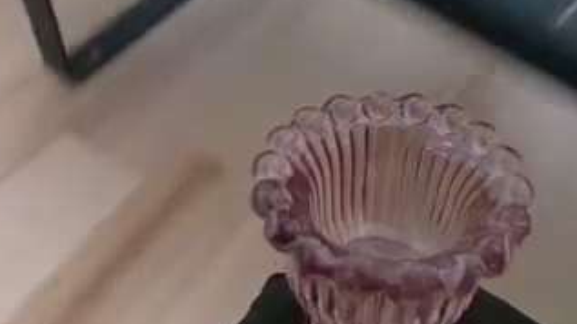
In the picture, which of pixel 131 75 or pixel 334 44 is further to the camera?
pixel 334 44

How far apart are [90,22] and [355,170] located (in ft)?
0.767

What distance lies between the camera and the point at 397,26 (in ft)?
1.059

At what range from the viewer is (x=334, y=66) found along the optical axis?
0.297 metres

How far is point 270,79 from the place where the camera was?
0.286 m

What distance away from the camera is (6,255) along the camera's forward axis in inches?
8.58

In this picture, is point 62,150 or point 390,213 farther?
point 62,150

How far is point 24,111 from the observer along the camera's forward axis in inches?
10.05

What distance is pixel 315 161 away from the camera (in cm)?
9.1

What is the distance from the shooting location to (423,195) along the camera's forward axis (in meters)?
0.089

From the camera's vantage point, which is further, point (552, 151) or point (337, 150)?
point (552, 151)

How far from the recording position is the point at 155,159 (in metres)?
0.251

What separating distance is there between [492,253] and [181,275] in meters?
0.167

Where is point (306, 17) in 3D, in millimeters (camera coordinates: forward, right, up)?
(316, 10, 76)

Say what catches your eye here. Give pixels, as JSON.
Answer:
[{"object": "pink glass holder", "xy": [392, 243]}]

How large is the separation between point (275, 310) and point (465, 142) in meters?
0.037

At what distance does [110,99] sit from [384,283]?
8.62 inches

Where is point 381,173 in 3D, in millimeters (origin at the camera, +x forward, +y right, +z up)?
(93, 15, -2)
